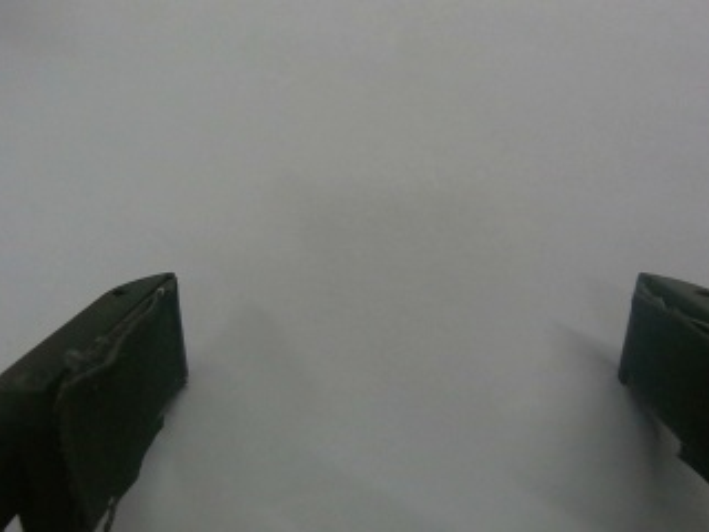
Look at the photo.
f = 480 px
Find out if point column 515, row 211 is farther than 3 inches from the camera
yes

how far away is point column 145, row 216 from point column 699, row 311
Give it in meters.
0.120 meters

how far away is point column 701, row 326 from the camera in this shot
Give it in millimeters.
68 millimeters

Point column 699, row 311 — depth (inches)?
2.7 inches

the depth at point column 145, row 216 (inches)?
4.9 inches

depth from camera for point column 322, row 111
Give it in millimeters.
149 millimeters

